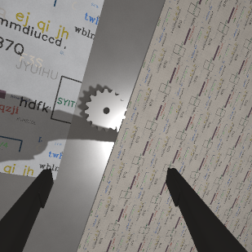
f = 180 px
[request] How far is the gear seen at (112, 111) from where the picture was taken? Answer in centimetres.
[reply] It's about 16.4 cm away.
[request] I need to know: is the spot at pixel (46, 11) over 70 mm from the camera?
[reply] Yes
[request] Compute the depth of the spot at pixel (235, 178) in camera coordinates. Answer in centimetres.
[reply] Roughly 126.8 cm from the viewpoint.
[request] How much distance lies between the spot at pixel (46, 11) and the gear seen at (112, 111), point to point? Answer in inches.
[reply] Roughly 3.8 in.
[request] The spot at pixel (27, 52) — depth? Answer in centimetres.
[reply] I'd estimate 13.8 cm.
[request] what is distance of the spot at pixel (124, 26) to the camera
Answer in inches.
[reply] Its depth is about 6.4 in.
